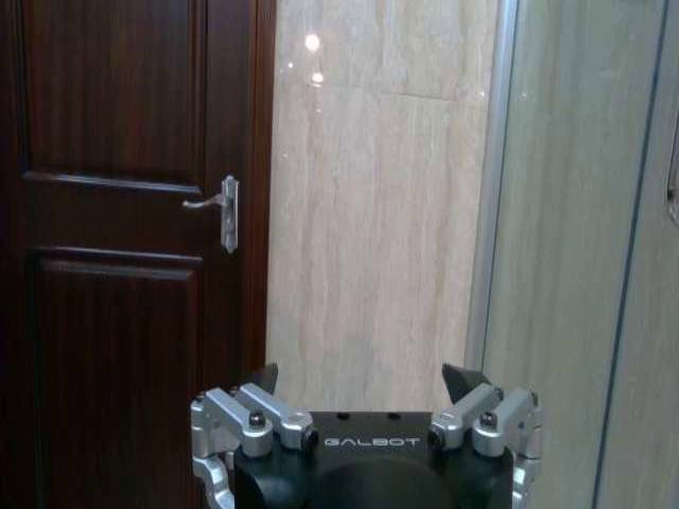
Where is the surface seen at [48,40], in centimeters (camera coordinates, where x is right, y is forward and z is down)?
(-73.1, 85.1, -40.3)

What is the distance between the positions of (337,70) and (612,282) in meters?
0.623

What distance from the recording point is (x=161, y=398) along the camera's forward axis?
3.157 feet

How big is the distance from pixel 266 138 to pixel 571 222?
0.627 meters

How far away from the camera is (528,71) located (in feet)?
2.574

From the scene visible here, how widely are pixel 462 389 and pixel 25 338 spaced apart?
118.2 centimetres

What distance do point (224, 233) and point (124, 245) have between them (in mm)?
269

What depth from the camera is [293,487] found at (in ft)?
0.376

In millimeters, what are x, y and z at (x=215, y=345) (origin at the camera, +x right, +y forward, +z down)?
(-354, 954, 182)

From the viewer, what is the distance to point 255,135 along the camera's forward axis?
0.790m

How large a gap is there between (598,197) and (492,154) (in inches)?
12.55

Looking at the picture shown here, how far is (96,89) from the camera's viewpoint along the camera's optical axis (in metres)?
0.869

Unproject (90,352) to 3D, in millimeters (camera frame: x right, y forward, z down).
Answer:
(-693, 936, 195)

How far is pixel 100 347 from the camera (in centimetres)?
93.6

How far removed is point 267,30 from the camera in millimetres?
770

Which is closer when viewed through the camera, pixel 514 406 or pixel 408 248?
pixel 514 406

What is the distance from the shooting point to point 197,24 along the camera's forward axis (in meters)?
0.868

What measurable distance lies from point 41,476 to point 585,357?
1352 mm

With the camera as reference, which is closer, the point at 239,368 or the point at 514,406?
the point at 514,406

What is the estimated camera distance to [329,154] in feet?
2.703
